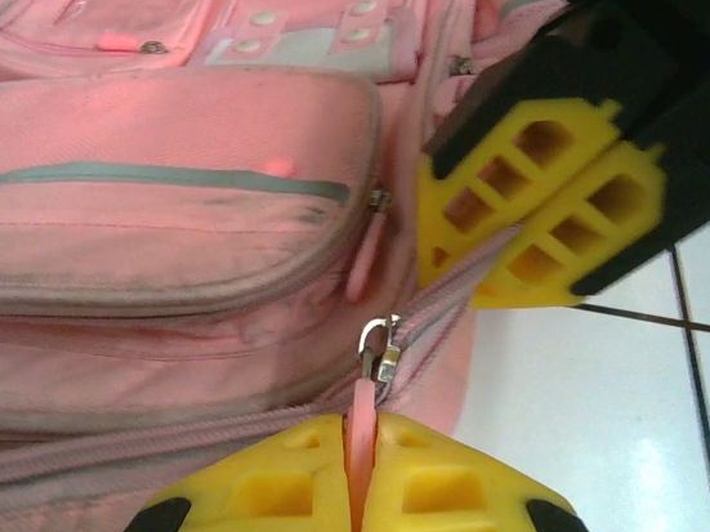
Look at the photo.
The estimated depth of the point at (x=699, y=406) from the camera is 19.9 centimeters.
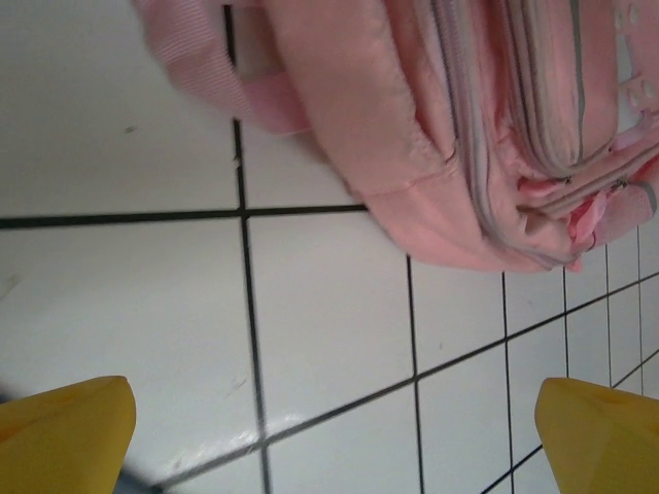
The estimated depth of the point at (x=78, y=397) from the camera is 7.8 centimeters.
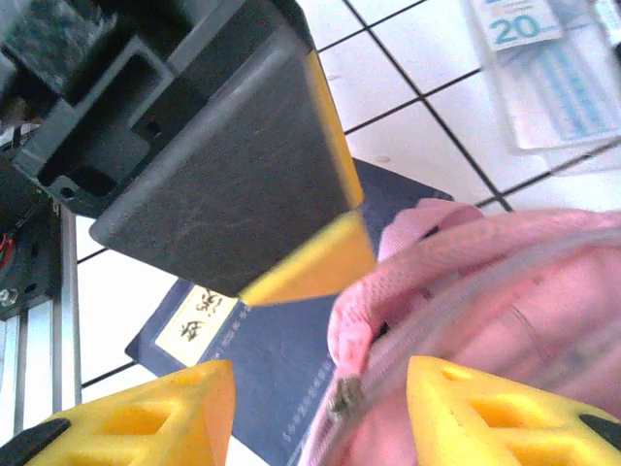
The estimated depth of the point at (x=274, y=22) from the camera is 6.7 centimeters.
